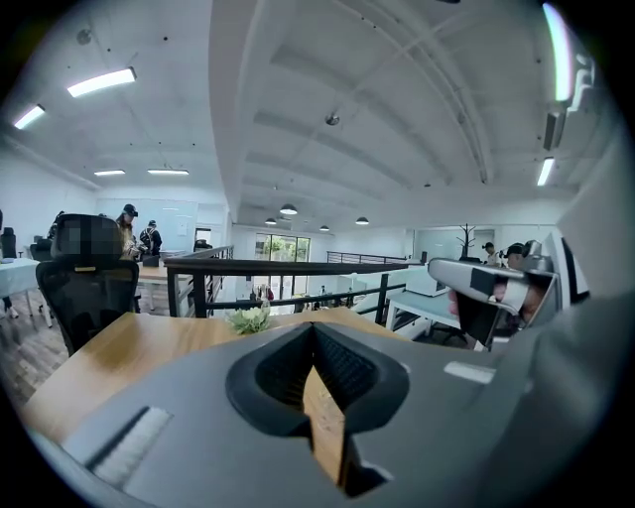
Camera-wise, the point at (440, 163) or the point at (359, 209), which is closer? It's the point at (440, 163).
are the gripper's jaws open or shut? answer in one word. open
Which of the plant at (247, 317) and the point at (212, 155) is at the front, depth-wise? The plant at (247, 317), I think.
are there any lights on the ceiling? yes, there are several lights on the ceiling.
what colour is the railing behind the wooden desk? the railing is black.
Camera distance of the point at (349, 196)? The camera is 5.74 m from the point at (349, 196).
